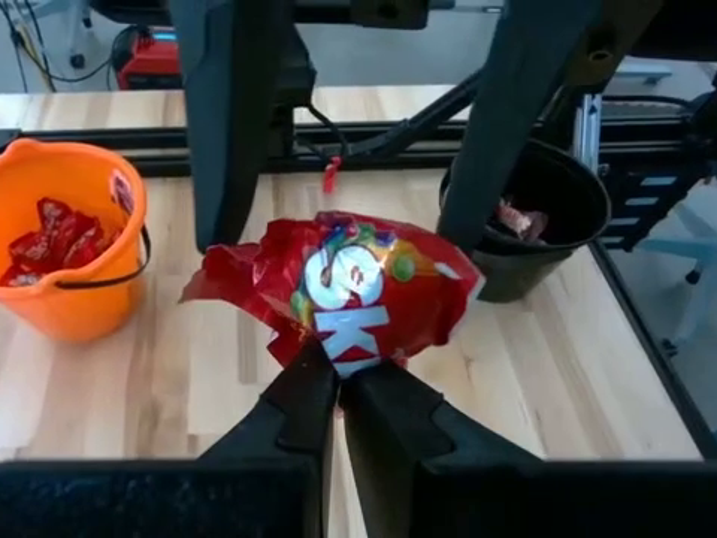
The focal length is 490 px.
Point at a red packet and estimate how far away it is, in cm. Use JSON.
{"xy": [353, 293], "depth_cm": 8.8}
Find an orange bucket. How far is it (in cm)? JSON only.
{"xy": [38, 238], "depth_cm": 45.5}
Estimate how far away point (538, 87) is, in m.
0.087
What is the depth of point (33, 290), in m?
0.344
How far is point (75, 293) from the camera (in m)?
0.377
